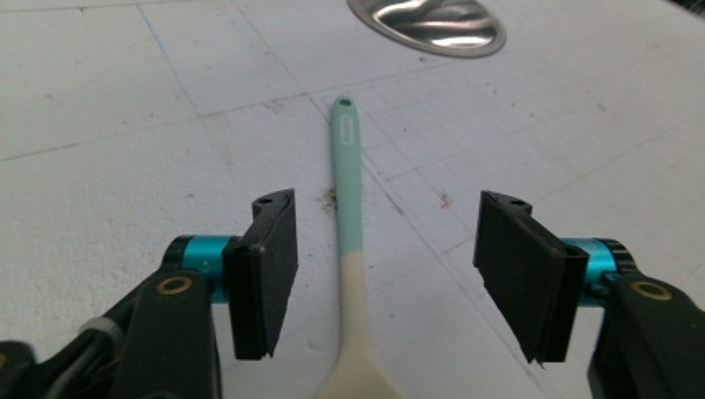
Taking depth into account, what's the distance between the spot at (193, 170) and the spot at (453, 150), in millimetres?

143mm

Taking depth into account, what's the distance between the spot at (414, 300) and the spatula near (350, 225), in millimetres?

43mm

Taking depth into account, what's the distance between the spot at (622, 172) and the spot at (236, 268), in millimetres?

259mm

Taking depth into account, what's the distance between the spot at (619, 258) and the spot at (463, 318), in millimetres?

82mm

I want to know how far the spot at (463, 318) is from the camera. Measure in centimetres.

14.9cm

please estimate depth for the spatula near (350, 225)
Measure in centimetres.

16.6cm

